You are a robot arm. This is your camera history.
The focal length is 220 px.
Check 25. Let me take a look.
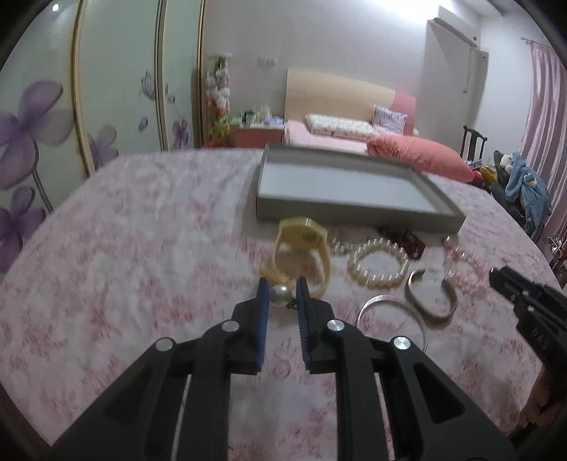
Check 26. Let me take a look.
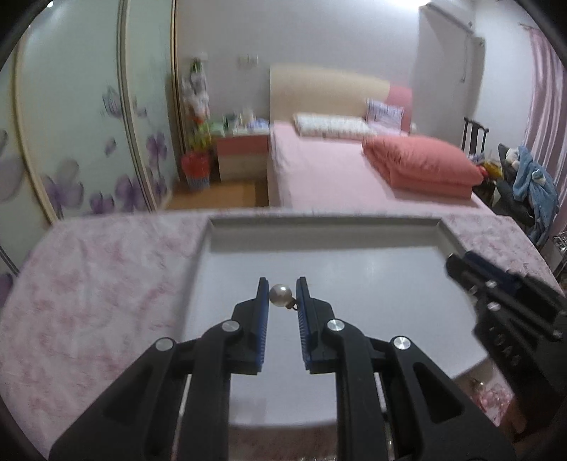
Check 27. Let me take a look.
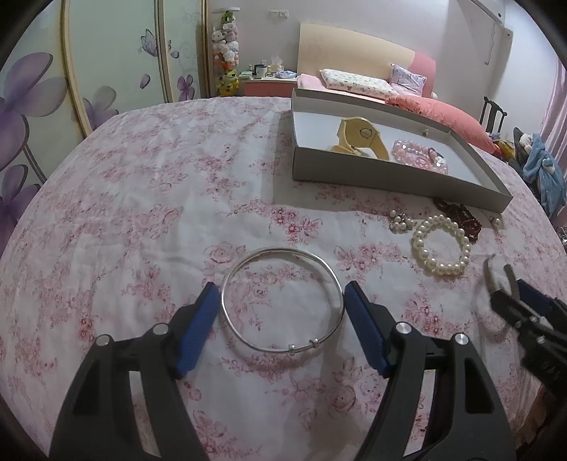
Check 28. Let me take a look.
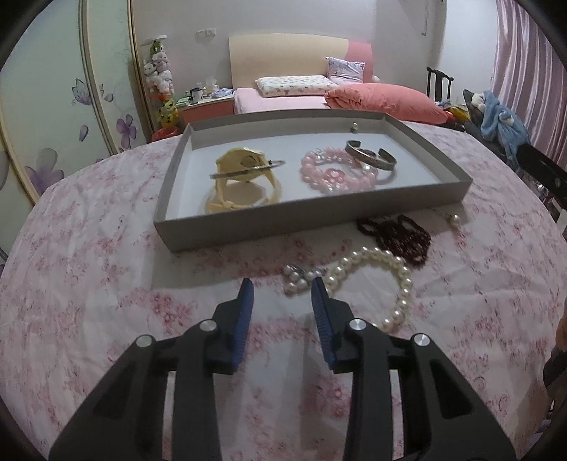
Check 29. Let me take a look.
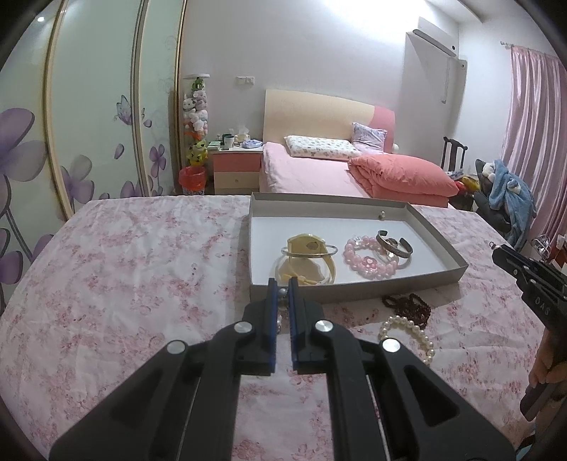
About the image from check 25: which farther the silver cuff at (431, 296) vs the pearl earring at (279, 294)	silver cuff
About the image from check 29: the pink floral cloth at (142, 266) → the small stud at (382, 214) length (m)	0.425
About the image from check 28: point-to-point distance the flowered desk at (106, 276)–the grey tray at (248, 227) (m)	0.137
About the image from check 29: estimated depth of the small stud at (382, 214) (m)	0.404
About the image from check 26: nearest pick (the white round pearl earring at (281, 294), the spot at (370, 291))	white round pearl earring at (281, 294)
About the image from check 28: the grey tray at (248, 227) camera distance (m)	0.156
